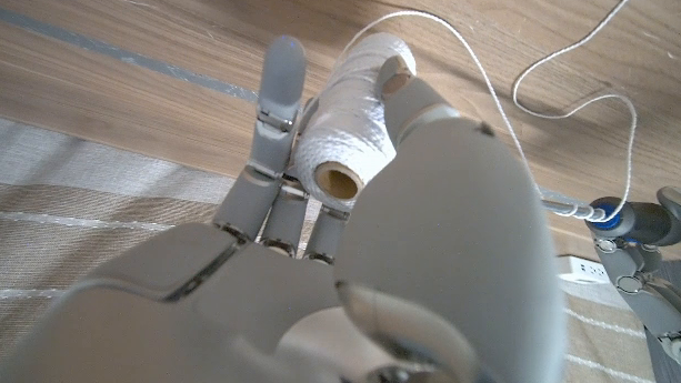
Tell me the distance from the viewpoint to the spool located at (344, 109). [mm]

108 mm

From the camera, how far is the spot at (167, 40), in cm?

23.8 cm

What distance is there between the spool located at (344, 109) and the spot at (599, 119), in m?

0.299 m

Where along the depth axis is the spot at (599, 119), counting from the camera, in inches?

9.9 in

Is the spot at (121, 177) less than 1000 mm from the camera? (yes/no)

yes

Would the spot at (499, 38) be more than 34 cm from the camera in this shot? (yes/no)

no

